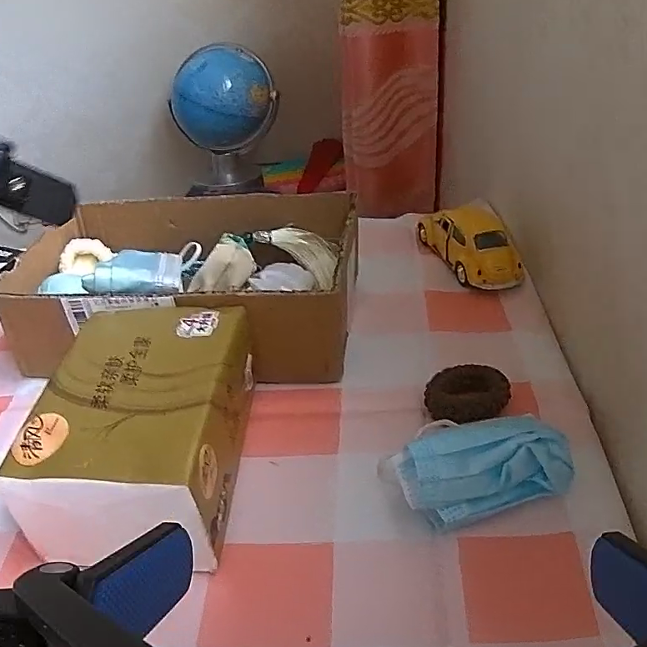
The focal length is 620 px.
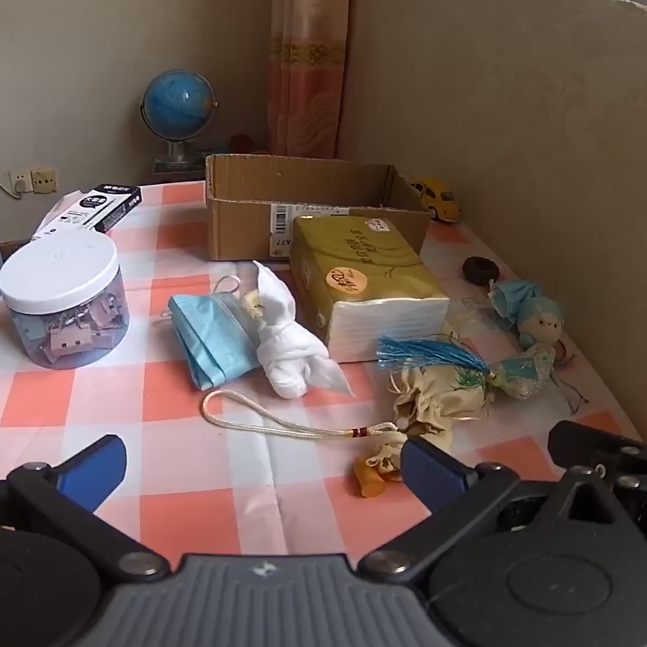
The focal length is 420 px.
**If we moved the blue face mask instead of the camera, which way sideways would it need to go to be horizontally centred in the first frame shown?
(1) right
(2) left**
2

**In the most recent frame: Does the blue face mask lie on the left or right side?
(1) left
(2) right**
1

